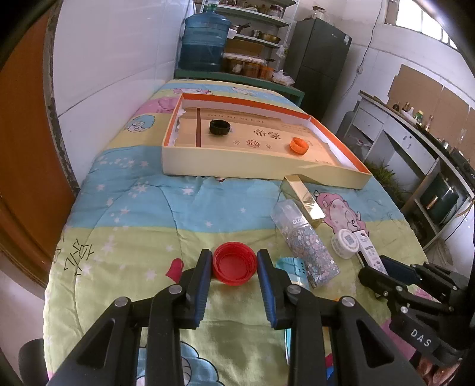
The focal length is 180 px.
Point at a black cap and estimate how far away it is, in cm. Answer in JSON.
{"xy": [220, 127], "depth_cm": 25.1}
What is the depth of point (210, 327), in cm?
9.3
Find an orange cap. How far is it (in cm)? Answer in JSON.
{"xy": [299, 145], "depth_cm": 27.1}
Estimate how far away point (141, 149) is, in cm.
19.7
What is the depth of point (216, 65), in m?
0.808
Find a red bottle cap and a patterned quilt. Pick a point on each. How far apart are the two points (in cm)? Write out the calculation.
Red bottle cap: pixel (234, 261), depth ≈ 12.3 cm
Patterned quilt: pixel (148, 226), depth ≈ 13.2 cm
Difference in the image plane ≈ 7.2 cm
Depth difference = 13.2 - 12.3 = 0.9 cm
Distance = √(difference in the image plane² + depth difference²) = √(7.2² + 0.9²) = 7.3 cm
